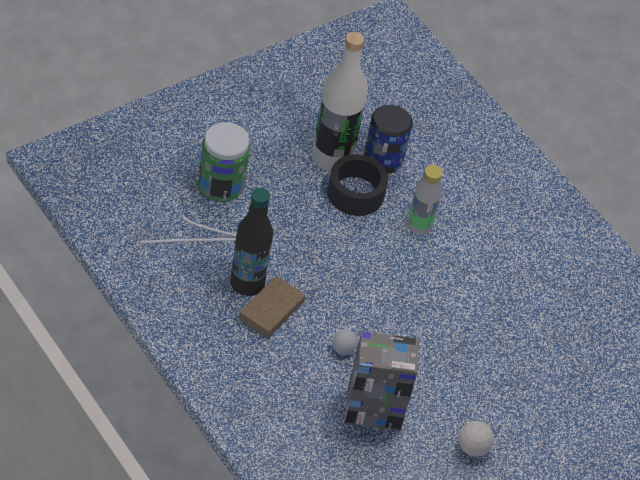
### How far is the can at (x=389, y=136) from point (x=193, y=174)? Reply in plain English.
From the can at (x=389, y=136) to point (x=193, y=174) it is 0.35 meters.

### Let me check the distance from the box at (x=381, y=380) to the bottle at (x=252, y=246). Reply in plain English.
The distance from the box at (x=381, y=380) to the bottle at (x=252, y=246) is 0.32 meters.

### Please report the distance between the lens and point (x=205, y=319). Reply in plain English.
The depth at point (x=205, y=319) is 3.00 meters.

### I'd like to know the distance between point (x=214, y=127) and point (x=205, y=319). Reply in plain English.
As the crow flies, point (x=214, y=127) to point (x=205, y=319) is 0.34 meters.

